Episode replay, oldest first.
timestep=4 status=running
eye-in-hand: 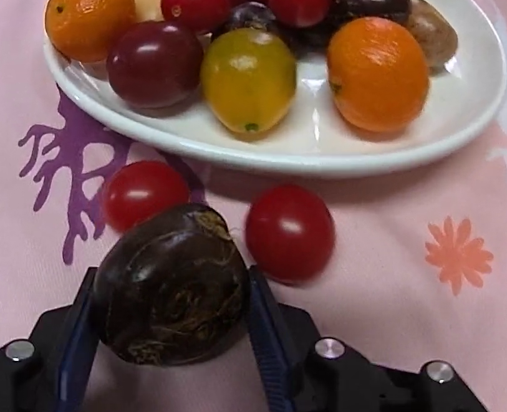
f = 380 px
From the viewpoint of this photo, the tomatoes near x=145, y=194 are 12.2 cm away.
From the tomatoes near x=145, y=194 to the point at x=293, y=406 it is 8.1 cm.
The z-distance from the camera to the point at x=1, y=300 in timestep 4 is 12.1 cm.
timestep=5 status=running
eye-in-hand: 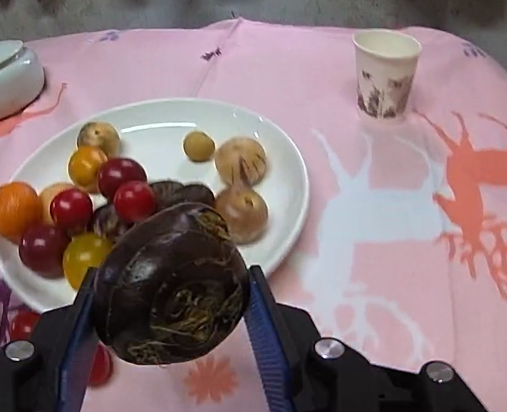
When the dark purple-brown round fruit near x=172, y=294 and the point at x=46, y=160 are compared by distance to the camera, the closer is the dark purple-brown round fruit near x=172, y=294.
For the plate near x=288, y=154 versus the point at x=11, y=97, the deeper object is the point at x=11, y=97.
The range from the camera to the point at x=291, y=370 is 8.0 cm.
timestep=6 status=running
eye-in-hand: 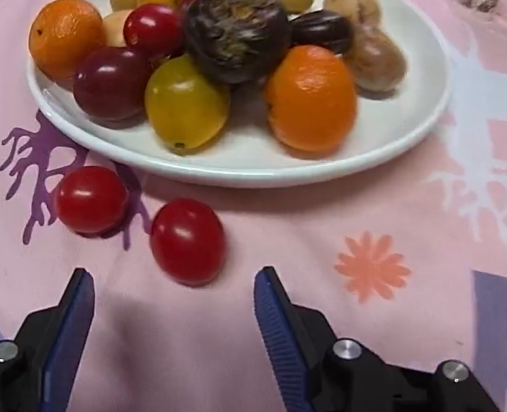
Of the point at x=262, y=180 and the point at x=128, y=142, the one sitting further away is the point at x=128, y=142.
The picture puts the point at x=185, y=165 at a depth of 13.5 cm.
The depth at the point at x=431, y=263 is 15.8 cm.
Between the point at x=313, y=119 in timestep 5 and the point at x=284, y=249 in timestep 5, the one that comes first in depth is the point at x=284, y=249 in timestep 5.
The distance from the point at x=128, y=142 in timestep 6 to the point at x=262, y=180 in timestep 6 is 7.6 cm.
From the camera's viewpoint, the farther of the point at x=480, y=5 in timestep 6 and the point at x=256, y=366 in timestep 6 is the point at x=480, y=5 in timestep 6.
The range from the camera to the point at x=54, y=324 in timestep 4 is 8.6 cm.
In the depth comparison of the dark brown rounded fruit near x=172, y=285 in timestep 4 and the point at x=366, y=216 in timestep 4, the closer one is the dark brown rounded fruit near x=172, y=285 in timestep 4.
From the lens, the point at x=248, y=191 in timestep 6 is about 17.5 cm away.
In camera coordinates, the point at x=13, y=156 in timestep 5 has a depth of 36.5 cm.
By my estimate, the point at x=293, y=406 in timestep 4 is 7.2 cm from the camera.
